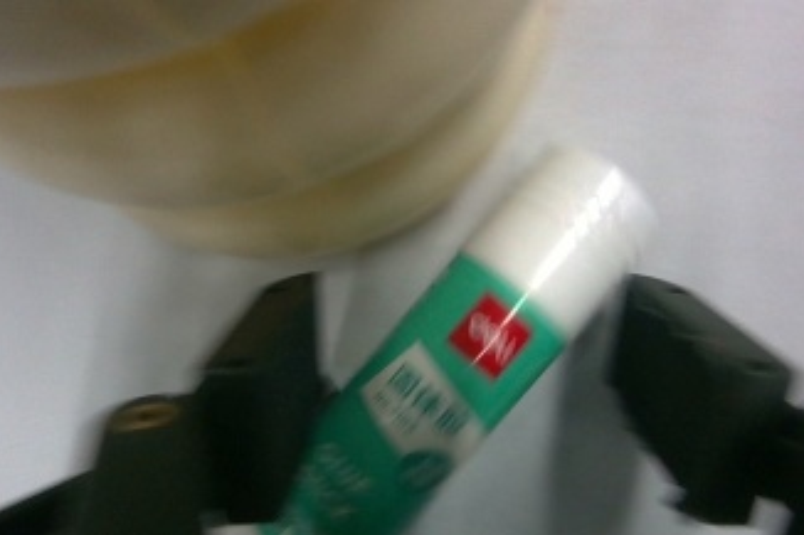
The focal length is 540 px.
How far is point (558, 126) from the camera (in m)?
0.115
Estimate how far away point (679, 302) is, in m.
0.079
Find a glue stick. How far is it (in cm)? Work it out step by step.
Position in the image: (516, 297)
Edges: (402, 324), (504, 413)
Size in pixels = sqrt((504 - 402)**2 + (413 - 324)**2) = 135 px
Physical size ~ 2.2 cm
Depth = focal length * physical size / size in pixels = 540 * 2.2 / 135 = 8.8 cm
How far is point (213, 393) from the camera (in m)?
0.067
